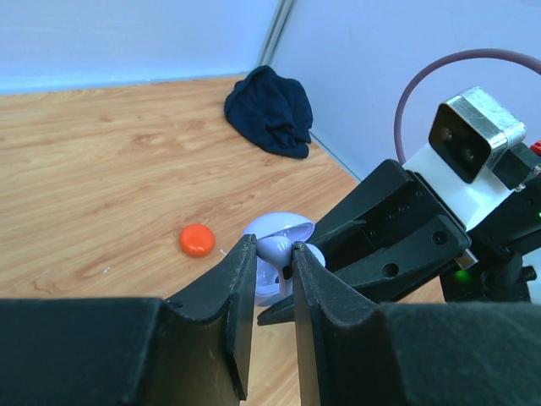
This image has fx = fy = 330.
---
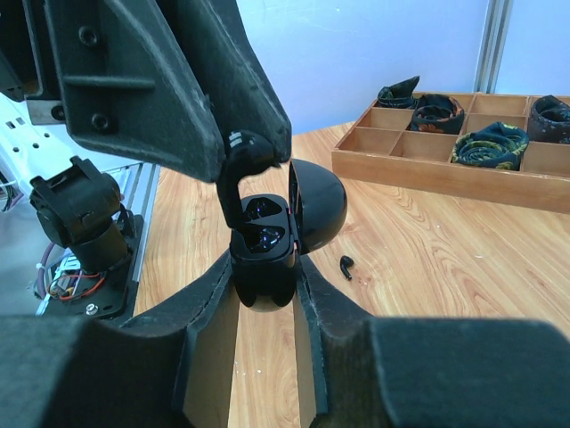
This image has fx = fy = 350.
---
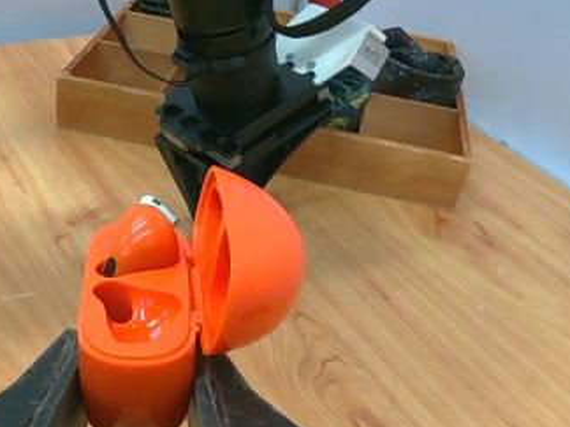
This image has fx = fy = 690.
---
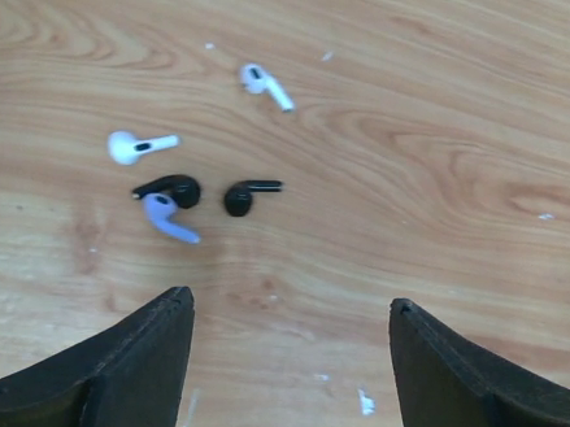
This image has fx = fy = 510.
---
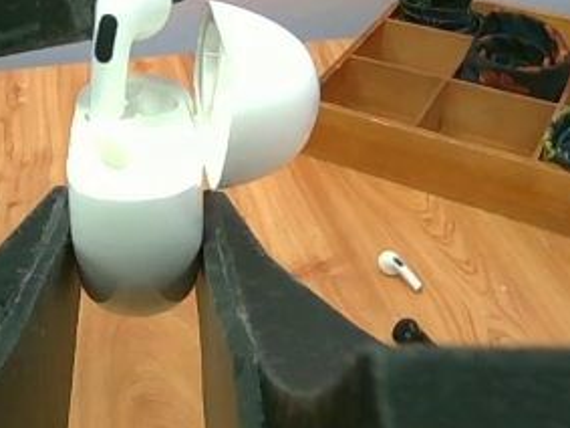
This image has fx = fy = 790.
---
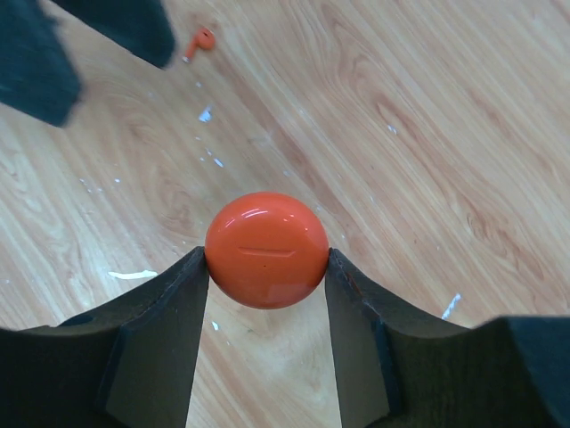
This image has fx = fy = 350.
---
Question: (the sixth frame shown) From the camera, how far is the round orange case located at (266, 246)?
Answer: Roughly 5.0 in from the viewpoint.

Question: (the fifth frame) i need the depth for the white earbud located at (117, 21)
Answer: The white earbud located at (117, 21) sits about 4.6 in away.

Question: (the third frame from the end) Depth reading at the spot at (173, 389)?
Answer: About 5.1 in.

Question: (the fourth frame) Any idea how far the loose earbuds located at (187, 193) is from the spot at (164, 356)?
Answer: That's roughly 5.4 in.

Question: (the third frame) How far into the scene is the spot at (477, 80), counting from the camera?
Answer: It's roughly 30.2 in from the lens.

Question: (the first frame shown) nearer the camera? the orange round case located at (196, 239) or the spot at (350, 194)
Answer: Should be the spot at (350, 194).

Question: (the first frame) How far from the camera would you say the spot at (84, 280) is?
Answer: 14.9 in from the camera.

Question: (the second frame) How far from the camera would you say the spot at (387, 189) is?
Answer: About 20.7 in.

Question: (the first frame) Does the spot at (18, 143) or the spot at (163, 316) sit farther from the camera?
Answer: Looks like the spot at (18, 143).

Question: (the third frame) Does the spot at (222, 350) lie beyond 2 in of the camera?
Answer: Yep.

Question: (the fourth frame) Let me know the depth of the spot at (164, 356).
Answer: The camera is 4.8 in from the spot at (164, 356).

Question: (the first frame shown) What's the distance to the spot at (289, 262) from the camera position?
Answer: The spot at (289, 262) sits about 5.7 in away.

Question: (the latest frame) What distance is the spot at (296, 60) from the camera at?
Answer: Close to 11.9 in.

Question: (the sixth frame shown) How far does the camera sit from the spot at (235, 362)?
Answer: It's about 9.9 in away.

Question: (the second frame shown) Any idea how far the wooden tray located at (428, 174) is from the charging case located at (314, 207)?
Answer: That's roughly 17.2 in.

